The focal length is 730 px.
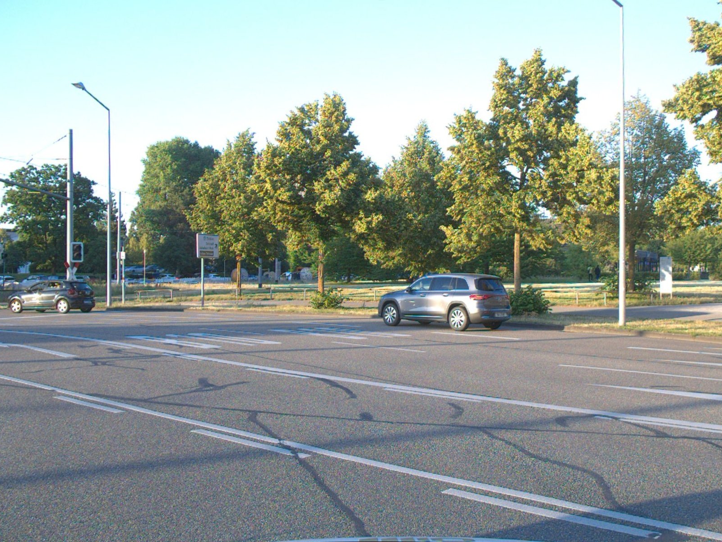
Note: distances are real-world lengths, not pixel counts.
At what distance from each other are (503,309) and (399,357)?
8118 millimetres

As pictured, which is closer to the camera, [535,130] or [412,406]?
[412,406]

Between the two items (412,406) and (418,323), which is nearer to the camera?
(412,406)

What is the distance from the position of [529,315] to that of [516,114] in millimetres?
6944

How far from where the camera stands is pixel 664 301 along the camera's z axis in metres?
31.9

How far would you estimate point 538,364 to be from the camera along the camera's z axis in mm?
12971

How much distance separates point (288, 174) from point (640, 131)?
1540 centimetres

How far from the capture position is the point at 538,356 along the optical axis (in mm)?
14608

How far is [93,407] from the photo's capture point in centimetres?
844

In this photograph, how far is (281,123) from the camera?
110ft

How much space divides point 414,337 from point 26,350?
904 cm

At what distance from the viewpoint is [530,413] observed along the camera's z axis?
8284 mm

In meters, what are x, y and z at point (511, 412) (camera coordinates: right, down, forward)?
(1.73, 1.54, 8.29)

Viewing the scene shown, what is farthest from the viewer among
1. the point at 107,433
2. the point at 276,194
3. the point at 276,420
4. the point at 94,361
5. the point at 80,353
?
the point at 276,194

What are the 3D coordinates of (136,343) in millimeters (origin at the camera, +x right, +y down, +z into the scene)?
(-5060, 1558, 16606)

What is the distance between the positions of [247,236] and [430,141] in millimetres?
12289

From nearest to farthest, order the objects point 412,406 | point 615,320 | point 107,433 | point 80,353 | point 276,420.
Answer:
1. point 107,433
2. point 276,420
3. point 412,406
4. point 80,353
5. point 615,320

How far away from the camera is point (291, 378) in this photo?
35.9ft

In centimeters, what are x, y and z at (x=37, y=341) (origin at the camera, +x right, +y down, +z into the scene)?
(-741, 154, 1688)

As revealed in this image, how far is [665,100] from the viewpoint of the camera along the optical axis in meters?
21.3

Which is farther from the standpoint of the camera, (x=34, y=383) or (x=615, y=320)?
(x=615, y=320)

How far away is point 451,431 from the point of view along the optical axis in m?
7.30

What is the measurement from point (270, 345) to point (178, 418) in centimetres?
852
